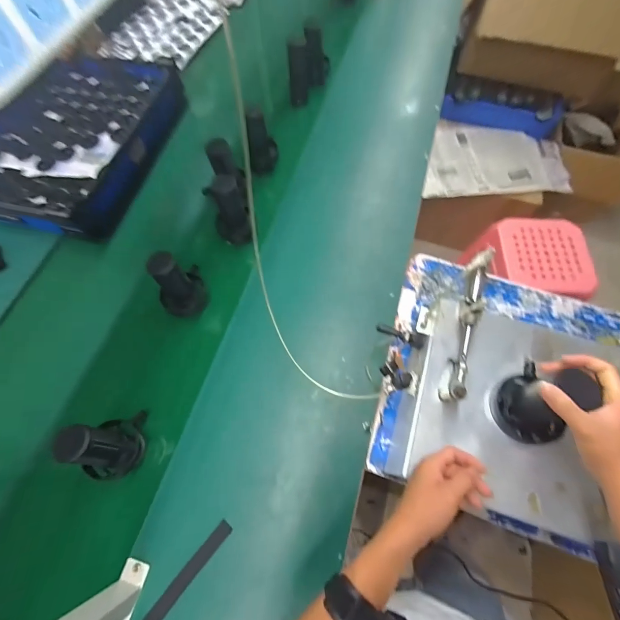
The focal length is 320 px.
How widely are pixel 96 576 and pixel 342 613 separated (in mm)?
622

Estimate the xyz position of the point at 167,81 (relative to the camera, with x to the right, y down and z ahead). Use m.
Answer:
(-0.406, -0.653, 0.922)

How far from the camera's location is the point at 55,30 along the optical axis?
20.5 centimetres

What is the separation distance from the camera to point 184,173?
972mm

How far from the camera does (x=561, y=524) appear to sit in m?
0.435

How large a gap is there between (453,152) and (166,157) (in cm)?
115.9

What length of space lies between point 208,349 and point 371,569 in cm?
53.0

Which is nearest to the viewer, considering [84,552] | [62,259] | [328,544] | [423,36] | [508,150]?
[328,544]

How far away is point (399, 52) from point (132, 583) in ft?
5.221

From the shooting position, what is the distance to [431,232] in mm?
1403

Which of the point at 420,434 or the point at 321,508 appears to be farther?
the point at 321,508

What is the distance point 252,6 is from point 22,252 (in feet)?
4.873

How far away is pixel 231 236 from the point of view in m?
0.768

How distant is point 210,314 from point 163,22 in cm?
122.4

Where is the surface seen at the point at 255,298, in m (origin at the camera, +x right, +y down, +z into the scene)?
(-0.118, -0.026, 0.699)

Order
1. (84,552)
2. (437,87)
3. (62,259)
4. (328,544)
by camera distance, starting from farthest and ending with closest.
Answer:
(437,87)
(62,259)
(84,552)
(328,544)

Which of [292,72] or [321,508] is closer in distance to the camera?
[321,508]

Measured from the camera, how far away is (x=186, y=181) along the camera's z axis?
3.184 ft

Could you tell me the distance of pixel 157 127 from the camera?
915 mm

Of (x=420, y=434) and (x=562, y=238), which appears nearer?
(x=420, y=434)

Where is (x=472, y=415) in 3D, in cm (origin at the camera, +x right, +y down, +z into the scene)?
(24.6, 16.0, 49.1)

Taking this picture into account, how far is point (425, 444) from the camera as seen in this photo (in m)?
0.491

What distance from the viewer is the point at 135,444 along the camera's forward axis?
1.859 feet
